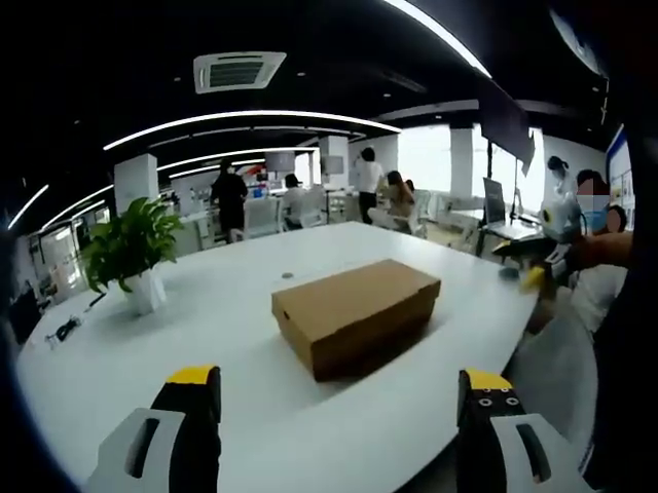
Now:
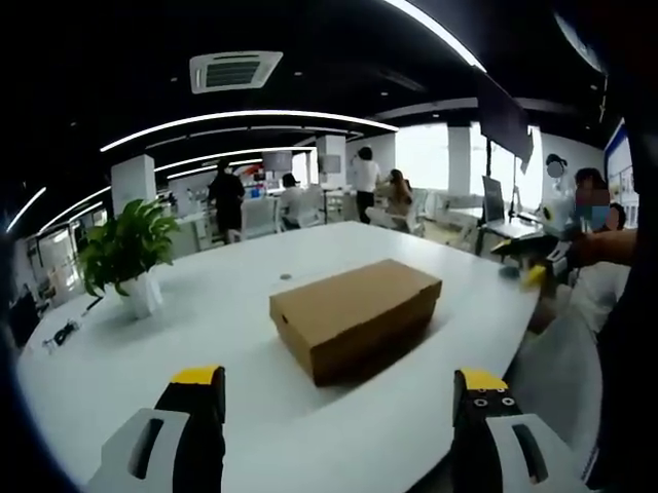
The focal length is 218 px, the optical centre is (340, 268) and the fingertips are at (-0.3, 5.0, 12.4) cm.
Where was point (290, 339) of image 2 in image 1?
[291, 335]
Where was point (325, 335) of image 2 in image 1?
[325, 331]
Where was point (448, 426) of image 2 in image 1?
[452, 426]
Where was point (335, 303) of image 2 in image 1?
[336, 300]
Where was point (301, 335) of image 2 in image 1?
[302, 331]
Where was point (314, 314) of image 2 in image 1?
[314, 311]
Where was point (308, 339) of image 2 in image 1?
[309, 335]
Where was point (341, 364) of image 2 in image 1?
[340, 359]
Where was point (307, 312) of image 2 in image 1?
[308, 309]
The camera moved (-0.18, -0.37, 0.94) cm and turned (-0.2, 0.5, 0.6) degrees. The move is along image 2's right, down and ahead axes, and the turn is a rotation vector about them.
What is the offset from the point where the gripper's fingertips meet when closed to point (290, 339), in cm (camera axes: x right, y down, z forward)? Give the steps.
Same point in image 1: (291, 335)
Lens distortion: small
Corrected for the turn = (291, 335) rotated by (0.2, -0.5, -0.6) degrees = (290, 335)
Parallax in y = 335 - 339 = -4 px, too small to triangulate
Depth ~ 33.0 cm
Right of the camera ~ -8.0 cm
Down from the camera ~ 11.3 cm
From the fingertips = (right, down, depth) - fingertips = (-8.0, 11.3, 33.0) - (-0.3, 5.0, 12.4) = (-7.7, 6.3, 20.6) cm
Is that point where the fingertips would close? no
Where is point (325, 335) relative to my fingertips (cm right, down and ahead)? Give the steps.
Same point in image 1: (325, 331)
Lens distortion: small
Corrected for the turn = (325, 331) rotated by (0.2, -0.5, -0.6) degrees = (324, 330)
Parallax in y = 330 - 335 = -5 px, too small to triangulate
Depth ~ 27.9 cm
Right of the camera ~ -2.0 cm
Down from the camera ~ 8.8 cm
From the fingertips = (right, down, depth) - fingertips = (-2.0, 8.8, 27.9) - (-0.3, 5.0, 12.4) = (-1.7, 3.8, 15.5) cm
Is that point where the fingertips would close? no
